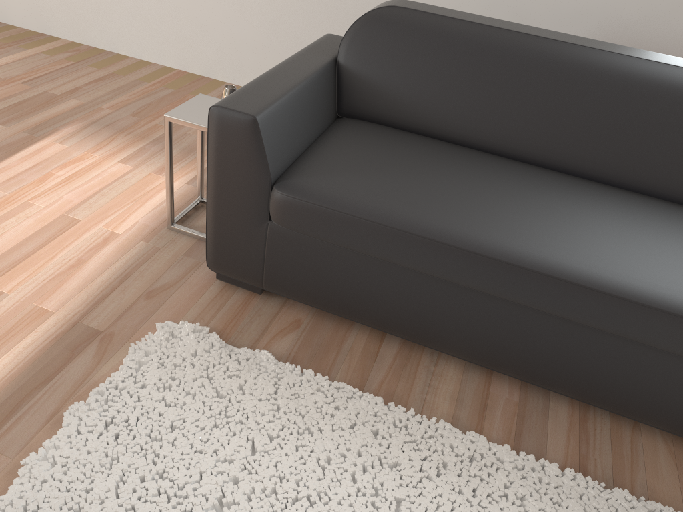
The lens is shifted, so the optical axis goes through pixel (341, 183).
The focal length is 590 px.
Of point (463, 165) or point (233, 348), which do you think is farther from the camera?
point (463, 165)

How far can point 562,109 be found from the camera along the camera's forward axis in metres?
1.93

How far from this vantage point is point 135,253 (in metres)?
2.05

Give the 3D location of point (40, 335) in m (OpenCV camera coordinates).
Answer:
(-0.87, 0.44, 1.69)

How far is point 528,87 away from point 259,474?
1416 mm

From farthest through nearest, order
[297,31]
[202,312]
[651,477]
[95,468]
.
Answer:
[297,31], [202,312], [651,477], [95,468]

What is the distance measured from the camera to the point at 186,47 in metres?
3.50

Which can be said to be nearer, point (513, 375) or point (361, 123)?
point (513, 375)

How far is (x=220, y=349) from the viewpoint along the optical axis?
5.56 ft

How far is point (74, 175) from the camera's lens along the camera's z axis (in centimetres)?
243

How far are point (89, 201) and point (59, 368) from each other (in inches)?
32.9

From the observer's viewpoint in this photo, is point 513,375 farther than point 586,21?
No

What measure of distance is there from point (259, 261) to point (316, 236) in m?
0.26

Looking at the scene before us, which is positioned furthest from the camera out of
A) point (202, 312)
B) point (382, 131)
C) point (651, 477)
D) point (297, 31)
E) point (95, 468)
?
point (297, 31)

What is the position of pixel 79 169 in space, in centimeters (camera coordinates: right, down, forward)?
(-110, -6, 247)

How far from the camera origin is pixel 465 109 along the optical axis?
2.00m

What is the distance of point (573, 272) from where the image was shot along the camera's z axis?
149cm

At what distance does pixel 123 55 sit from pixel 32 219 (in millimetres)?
1813

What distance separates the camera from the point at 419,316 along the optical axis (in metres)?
1.71

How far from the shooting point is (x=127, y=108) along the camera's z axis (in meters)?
3.03

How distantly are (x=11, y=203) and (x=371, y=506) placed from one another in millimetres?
1708

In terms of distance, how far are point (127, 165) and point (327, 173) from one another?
1.20 meters

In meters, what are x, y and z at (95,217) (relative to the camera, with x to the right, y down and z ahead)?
(-0.93, 0.13, 2.21)
